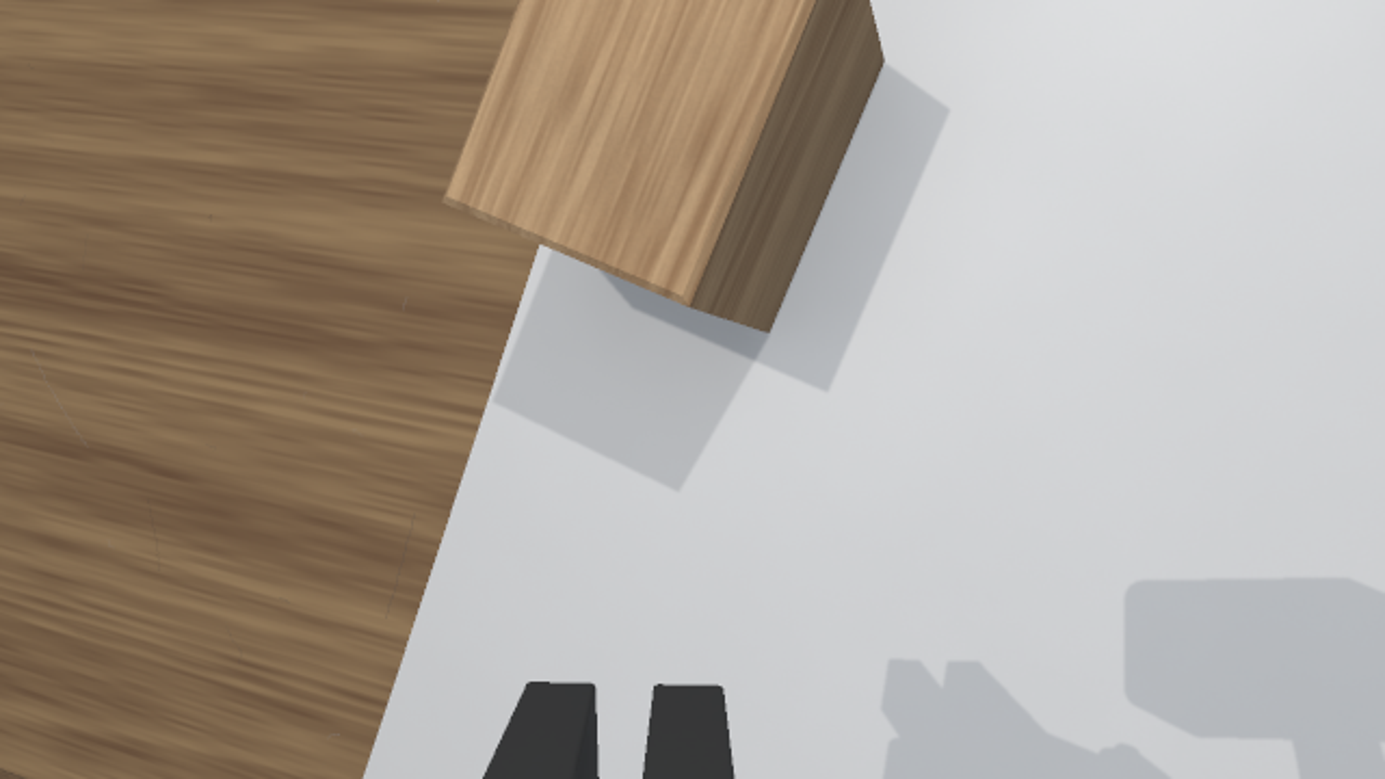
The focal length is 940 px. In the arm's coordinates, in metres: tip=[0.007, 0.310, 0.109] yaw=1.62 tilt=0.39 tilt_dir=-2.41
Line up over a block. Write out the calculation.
Block: at (671, 139)
Going straight down, the gripper lands at: (813, 549)
Error right in the picture ~ -0.013 m
Error up in the picture ~ 0.081 m
Picture right, in the arm's axes = (cos(yaw), sin(yaw)) = (cos(1.62), sin(1.62)) = (-0.049, 0.999)
Picture up, in the arm's axes = (-sin(yaw), cos(yaw)) = (-0.999, -0.049)
Move = error right * picture right + error up * picture up = -0.013 * (-0.049, 0.999) + 0.081 * (-0.999, -0.049) = (-0.080, -0.017) m
Goal = tip + move = (0.007, 0.310) + (-0.080, -0.017) = (-0.073, 0.293) m
Distance to move = sqrt((-0.080)**2 + (-0.017)**2) = 0.082 m
Lined up to begin with (within 0.02 m)? 0.082 >= 0.02, so no
